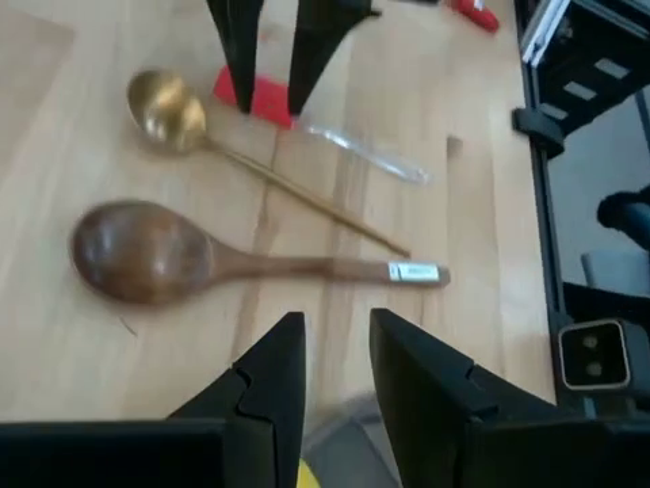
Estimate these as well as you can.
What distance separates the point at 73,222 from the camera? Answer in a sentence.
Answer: The picture puts the point at 73,222 at a depth of 228 millimeters.
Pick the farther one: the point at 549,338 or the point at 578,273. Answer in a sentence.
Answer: In terms of distance to the camera, between the point at 549,338 and the point at 578,273 the larger belongs to the point at 578,273.
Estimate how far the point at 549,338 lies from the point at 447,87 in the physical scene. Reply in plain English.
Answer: Straight-line distance, the point at 447,87 to the point at 549,338: 229 millimeters.
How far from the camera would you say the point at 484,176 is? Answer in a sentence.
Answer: Along the camera's viewing axis, the point at 484,176 is 377 millimeters out.
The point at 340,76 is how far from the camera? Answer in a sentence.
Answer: From the viewpoint of this photo, the point at 340,76 is 354 millimeters away.
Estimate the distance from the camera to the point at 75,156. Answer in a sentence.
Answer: The picture puts the point at 75,156 at a depth of 242 millimeters.
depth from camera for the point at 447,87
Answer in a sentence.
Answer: The point at 447,87 lies at roughly 404 millimeters from the camera.
